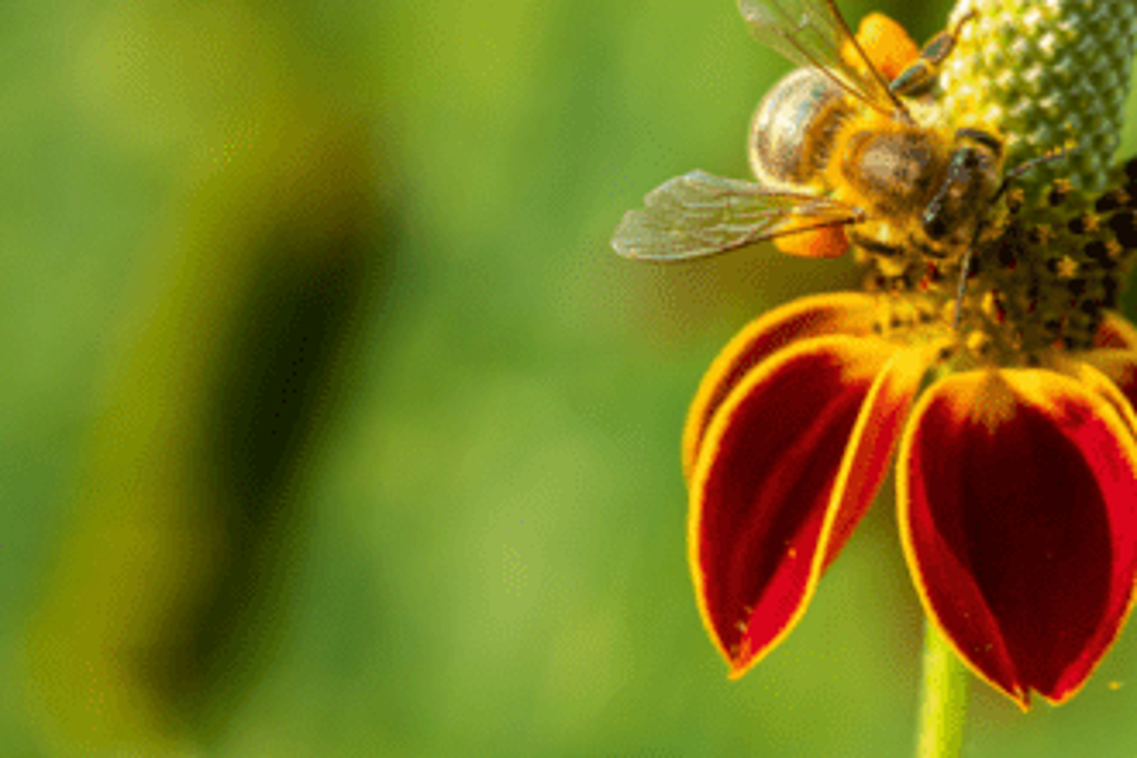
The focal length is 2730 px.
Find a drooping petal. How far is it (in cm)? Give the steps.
Position in the image: (790, 480)
Endpoints: (714, 639), (863, 335)
Apparent size = sqrt((863 - 714)^2 + (639 - 335)^2) = 339 px
Actual size: about 1.6 cm
Depth = focal length * actual size / apparent size = 2730 * 1.6 / 339 = 12.9 cm
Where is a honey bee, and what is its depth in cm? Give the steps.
Position in the image: (825, 139)
Endpoints: (756, 118), (997, 184)
Apparent size = sqrt((997 - 756)^2 + (184 - 118)^2) = 250 px
Actual size: about 1.2 cm
Depth = focal length * actual size / apparent size = 2730 * 1.2 / 250 = 13.1 cm
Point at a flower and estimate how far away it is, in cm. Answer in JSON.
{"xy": [987, 342], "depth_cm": 13.4}
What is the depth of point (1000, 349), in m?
0.13
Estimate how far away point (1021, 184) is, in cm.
13.0
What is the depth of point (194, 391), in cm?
17.0
